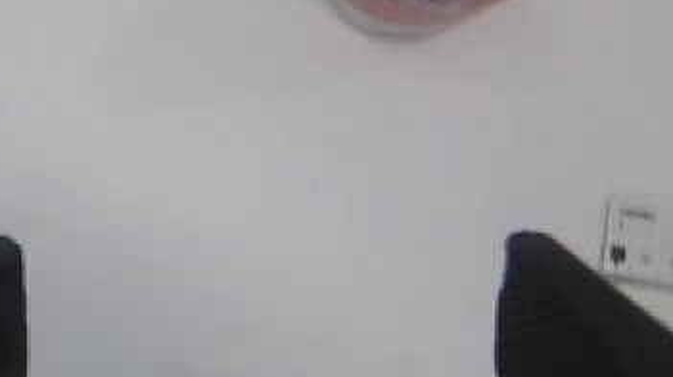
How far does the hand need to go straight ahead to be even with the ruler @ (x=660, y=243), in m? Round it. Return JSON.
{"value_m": 0.18}

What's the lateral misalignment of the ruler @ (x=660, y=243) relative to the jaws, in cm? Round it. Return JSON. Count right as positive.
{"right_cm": 14}

